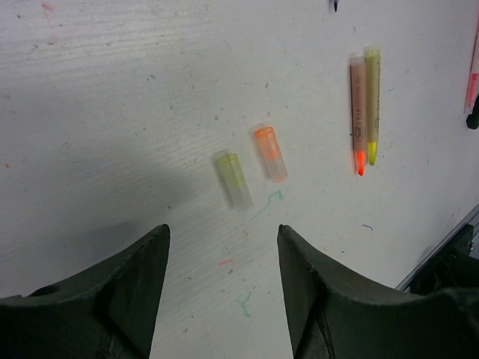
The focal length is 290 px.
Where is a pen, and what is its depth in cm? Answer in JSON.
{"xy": [373, 55], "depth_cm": 24.6}
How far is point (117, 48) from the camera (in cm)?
13.9
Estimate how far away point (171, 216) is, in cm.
17.6
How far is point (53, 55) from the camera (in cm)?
12.5
